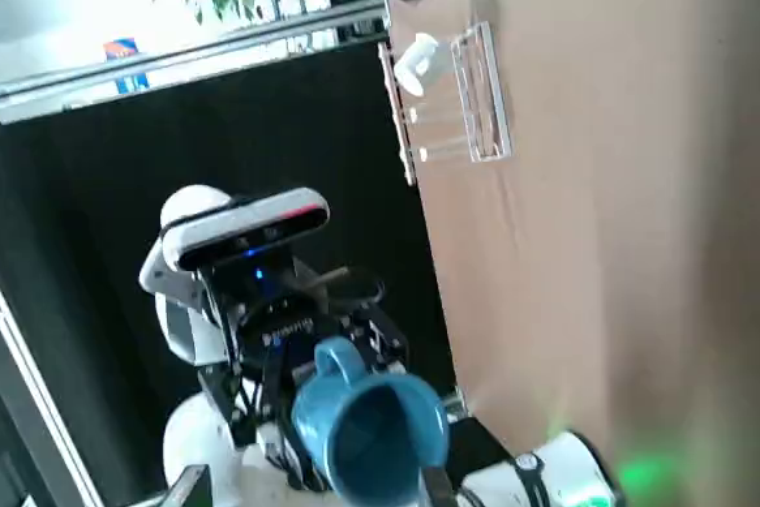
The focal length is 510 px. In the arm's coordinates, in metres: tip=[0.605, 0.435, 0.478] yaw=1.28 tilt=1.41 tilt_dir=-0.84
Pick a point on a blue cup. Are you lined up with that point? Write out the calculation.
Blue cup: pixel (352, 435)
Where the gripper would land if it went straight down: right of the picture
Gap right in the picture ≈ -0.025 m
Gap up in the picture ≈ -0.080 m
Picture right, in the arm's axes = (cos(yaw), sin(yaw)) = (cos(1.28), sin(1.28)) = (0.287, 0.958)
Picture up, in the arm's axes = (-sin(yaw), cos(yaw)) = (-0.958, 0.287)
Move = gap right × picture right + gap up × picture up = -0.025 × (0.287, 0.958) + (-0.080) × (-0.958, 0.287) = (0.069, -0.047) m
Target = tip + move = (0.605, 0.435) + (0.069, -0.047) = (0.674, 0.388) m
Distance to move = √(0.069² + (-0.047)²) = 0.083 m
Lined up (within 0.02 m)? 0.083 ≥ 0.02, so no
